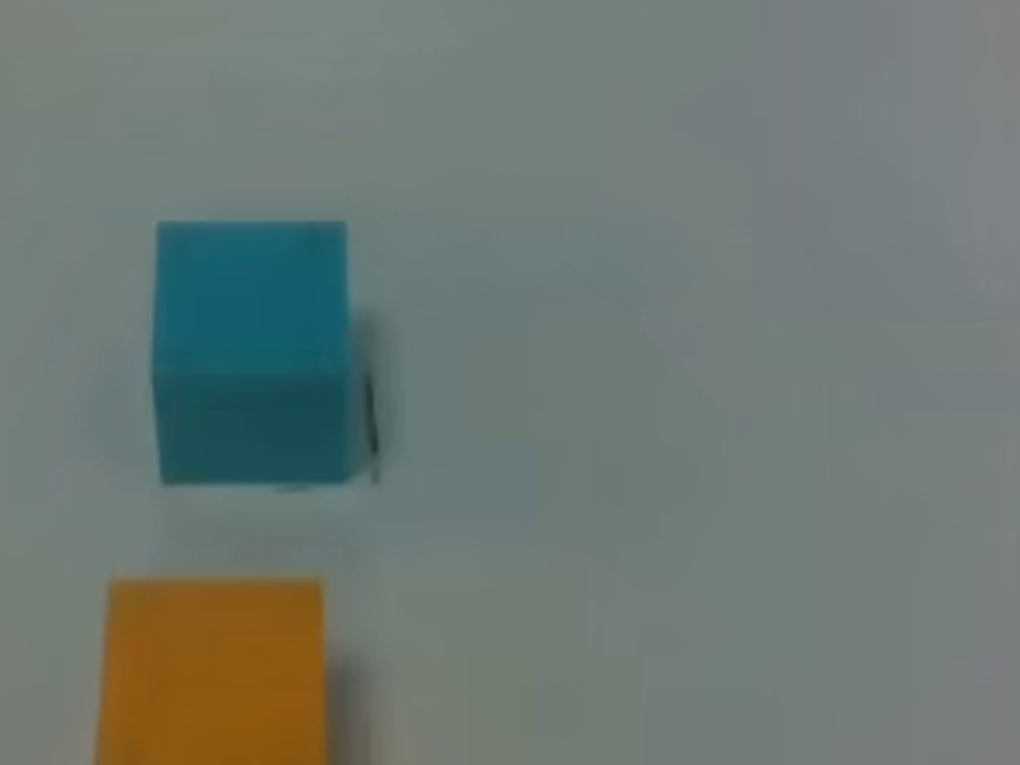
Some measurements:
Scrolling through this picture from its upper end, which of the blue cube near (253, 334) or the orange cube near (215, 664) do you come across first? Answer: the blue cube
If you crop this photo from the bottom edge upward, is the orange cube near (215, 664) the last of the two to be cut away, compared with the blue cube near (253, 334)? Answer: no
